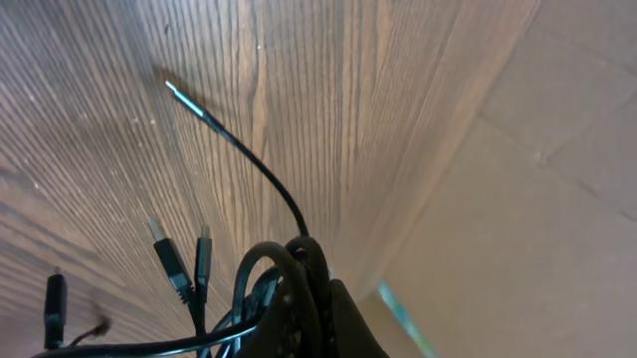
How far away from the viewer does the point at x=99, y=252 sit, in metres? 0.270 metres
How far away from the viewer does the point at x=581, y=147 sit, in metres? 0.419 metres
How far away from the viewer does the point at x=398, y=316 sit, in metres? 1.026 metres
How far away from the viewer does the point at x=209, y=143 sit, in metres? 0.255 metres
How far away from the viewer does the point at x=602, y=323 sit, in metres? 0.486 metres
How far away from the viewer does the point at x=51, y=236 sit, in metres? 0.233 metres
